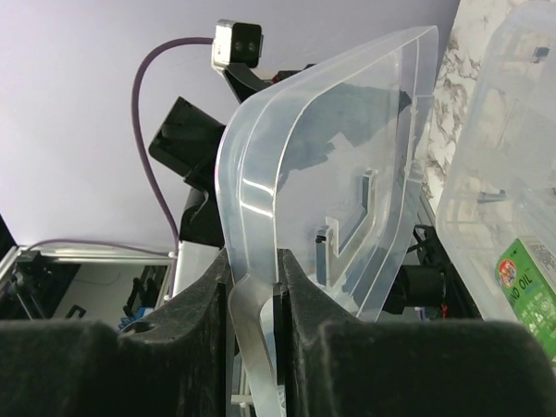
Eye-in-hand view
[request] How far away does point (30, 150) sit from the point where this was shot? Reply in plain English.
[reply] That's 719mm.
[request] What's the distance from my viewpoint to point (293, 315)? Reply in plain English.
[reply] Roughly 80mm.
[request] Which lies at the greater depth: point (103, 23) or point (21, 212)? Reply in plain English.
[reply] Point (21, 212) is farther.
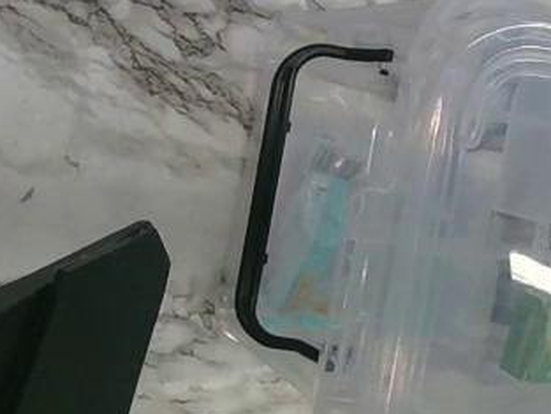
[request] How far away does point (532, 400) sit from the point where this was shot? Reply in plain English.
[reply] That's 252mm.
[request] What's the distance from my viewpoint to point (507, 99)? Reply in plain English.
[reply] Roughly 213mm.
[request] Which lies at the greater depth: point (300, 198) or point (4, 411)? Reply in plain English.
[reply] Point (300, 198) is farther.
